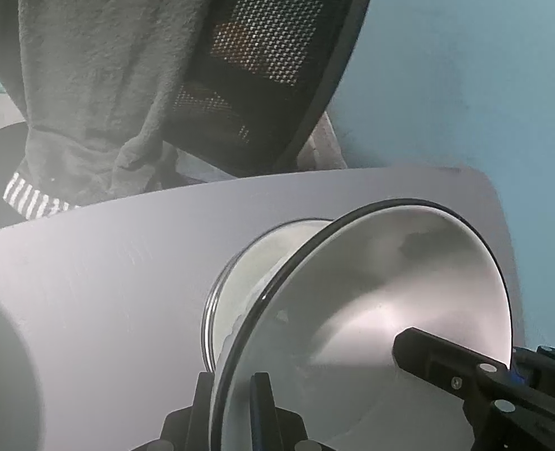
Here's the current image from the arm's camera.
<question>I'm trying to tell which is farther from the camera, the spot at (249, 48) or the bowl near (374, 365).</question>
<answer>spot at (249, 48)</answer>
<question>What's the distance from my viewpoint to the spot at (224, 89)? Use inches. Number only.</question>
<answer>11.5</answer>
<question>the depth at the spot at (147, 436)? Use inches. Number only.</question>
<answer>5.8</answer>
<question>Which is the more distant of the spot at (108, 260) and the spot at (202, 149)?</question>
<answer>spot at (202, 149)</answer>
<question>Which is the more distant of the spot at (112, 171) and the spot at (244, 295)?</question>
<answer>spot at (112, 171)</answer>
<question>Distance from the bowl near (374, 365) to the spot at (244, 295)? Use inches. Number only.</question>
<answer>2.8</answer>
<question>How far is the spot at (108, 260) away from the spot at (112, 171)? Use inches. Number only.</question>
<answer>9.3</answer>
